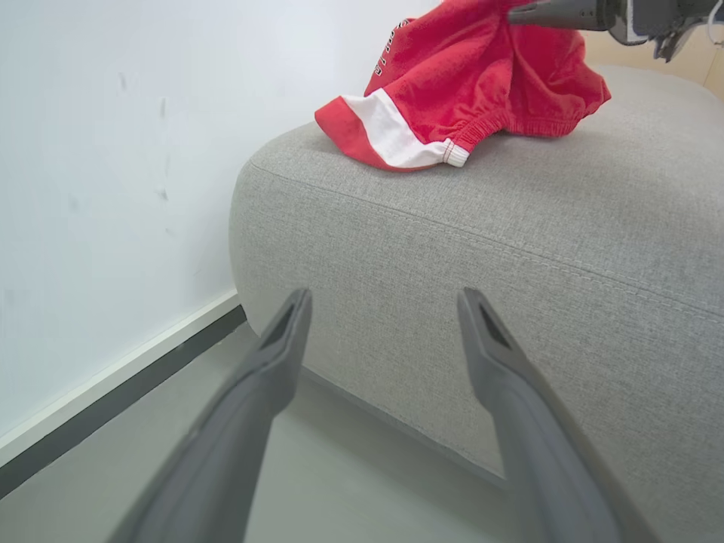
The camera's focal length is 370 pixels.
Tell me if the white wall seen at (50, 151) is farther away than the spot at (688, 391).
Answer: yes
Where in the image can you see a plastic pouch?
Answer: I don't see the plastic pouch anywhere in the frame.
